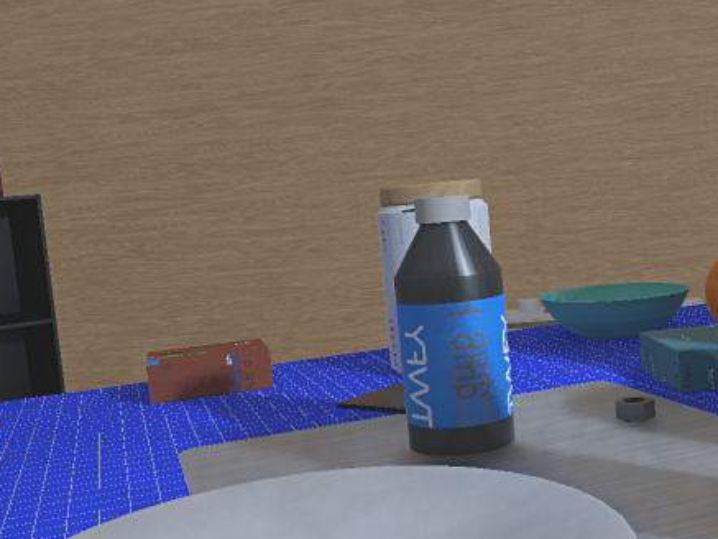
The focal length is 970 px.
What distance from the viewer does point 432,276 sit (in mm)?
498

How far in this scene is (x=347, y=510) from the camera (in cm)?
39.9

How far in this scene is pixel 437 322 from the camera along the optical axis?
49.9cm

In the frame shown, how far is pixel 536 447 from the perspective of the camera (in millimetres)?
501

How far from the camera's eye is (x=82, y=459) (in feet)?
1.936

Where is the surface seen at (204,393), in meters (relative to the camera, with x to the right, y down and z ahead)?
(-0.114, 0.093, 0.745)

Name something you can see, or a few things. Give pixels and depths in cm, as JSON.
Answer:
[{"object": "bowl", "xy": [615, 314], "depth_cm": 78.1}, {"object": "nut", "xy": [635, 408], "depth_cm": 53.0}, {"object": "bottle", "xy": [452, 336], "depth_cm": 49.8}]

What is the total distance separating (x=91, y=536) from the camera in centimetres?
37.6

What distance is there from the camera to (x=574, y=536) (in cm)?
32.7

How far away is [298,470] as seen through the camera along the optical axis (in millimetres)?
510
